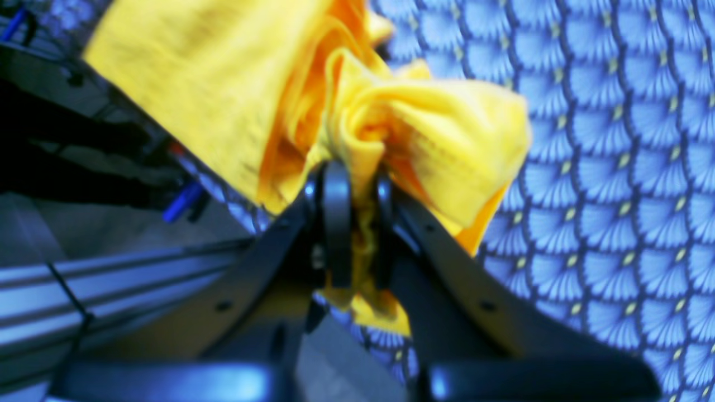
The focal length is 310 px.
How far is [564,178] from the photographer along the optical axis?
0.609ft

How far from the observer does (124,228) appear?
4.031ft

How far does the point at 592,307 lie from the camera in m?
0.181

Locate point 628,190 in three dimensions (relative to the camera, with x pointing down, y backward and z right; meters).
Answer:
(-0.006, -0.177, 0.158)

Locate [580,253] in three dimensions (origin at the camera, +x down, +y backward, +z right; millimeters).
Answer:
(31, -183, 133)

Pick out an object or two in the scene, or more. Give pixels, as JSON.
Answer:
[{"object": "yellow fabric", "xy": [212, 84]}]

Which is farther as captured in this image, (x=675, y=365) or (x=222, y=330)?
(x=675, y=365)

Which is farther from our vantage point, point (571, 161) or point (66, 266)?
point (66, 266)

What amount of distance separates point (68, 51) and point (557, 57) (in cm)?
43.1

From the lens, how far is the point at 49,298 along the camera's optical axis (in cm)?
20.2

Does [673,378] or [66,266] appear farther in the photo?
[66,266]

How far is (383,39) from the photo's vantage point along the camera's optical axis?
0.214 meters

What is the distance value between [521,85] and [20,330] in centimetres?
33.7

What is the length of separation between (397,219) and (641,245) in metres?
0.175

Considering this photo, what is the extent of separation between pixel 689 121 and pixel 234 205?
0.299 metres

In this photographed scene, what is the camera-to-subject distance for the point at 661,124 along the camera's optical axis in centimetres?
17.3

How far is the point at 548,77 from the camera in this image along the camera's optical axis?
188mm

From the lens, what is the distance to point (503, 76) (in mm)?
195
